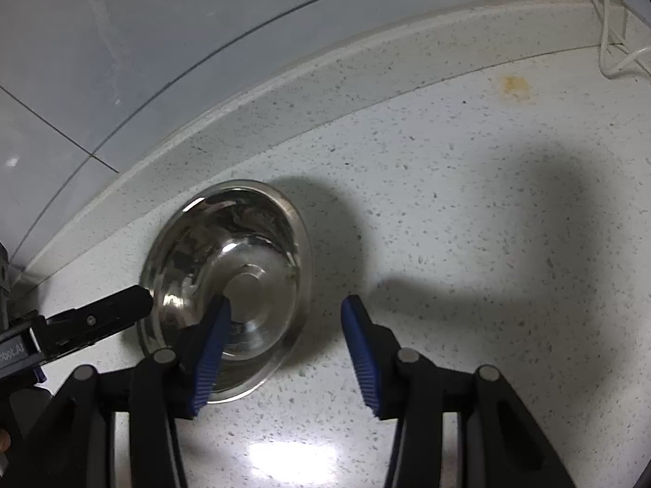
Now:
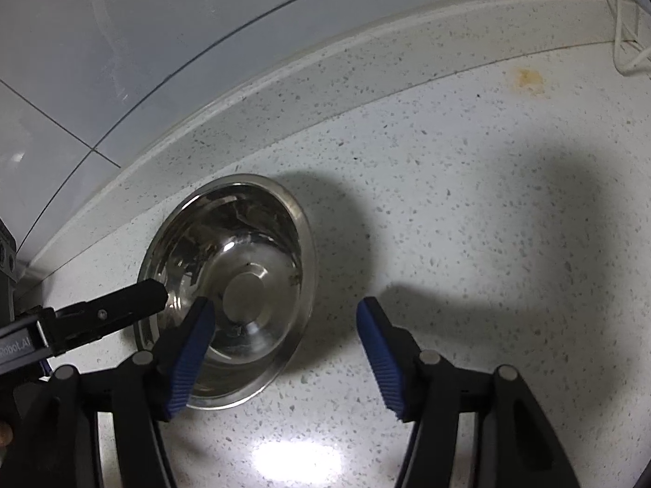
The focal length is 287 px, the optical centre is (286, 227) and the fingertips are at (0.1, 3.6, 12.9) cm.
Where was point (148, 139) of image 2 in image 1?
[147, 145]
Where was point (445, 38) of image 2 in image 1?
[433, 47]
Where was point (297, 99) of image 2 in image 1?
[291, 107]
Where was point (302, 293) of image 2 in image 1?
[299, 291]
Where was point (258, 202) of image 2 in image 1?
[255, 206]
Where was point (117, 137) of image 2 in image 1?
[115, 143]
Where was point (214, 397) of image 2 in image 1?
[215, 392]
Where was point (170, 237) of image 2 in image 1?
[169, 240]
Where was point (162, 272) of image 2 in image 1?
[162, 274]
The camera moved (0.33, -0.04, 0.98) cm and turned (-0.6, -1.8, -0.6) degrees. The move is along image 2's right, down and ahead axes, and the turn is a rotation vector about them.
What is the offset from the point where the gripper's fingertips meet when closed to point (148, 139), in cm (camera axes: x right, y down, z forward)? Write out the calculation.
In image 1: (147, 145)
Lens distortion: noticeable, but triangulation still works here
With the camera's turn undone = (147, 145) rotated by (0.6, 1.8, 0.6) degrees = (158, 142)
Shift in x = 158 − 148 = 10 px
Pixels from centre = 158 − 286 = -128 px
Depth = (focal length × move right − pixels from centre × move ahead) / shift = (287 × 0.33 − (-128) × 0.98) / 10 = (94.71 − (-125.44)) / 10 = 220.15 / 10 = 22.0 cm
Right of the camera ≈ -11.9 cm
Down from the camera ≈ -7.7 cm
Offset = (right, down, depth) − fingertips = (-11.9, -7.7, 22.0) − (0.1, 3.6, 12.9) = (-12.0, -11.3, 9.1) cm
Between the fingers? no
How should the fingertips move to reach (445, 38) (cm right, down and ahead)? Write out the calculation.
In image 1: (433, 47)
Lens distortion: too large to triangulate
Depth ≈ 14.3 cm
Right of the camera ≈ 11.1 cm
Down from the camera ≈ -13.2 cm
Offset = (right, down, depth) − fingertips = (11.1, -13.2, 14.3) − (0.1, 3.6, 12.9) = (11.0, -16.8, 1.4) cm
Between the fingers? no
